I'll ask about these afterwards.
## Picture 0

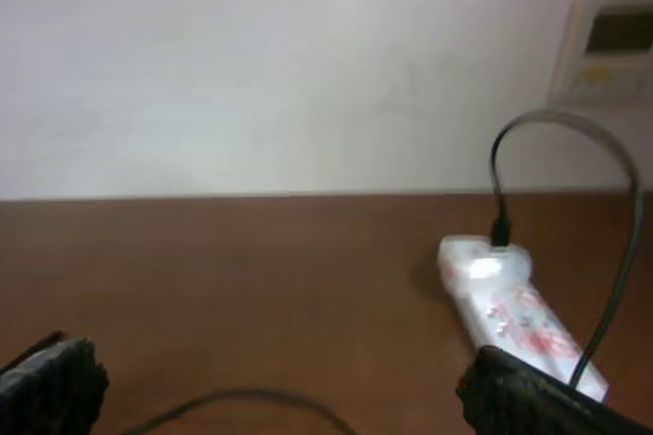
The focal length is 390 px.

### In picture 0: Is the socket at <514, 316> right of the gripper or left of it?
Going by the photo, right.

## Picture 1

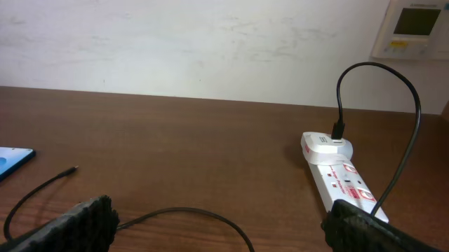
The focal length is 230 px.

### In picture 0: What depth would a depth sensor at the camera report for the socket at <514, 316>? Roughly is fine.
33 cm from the camera.

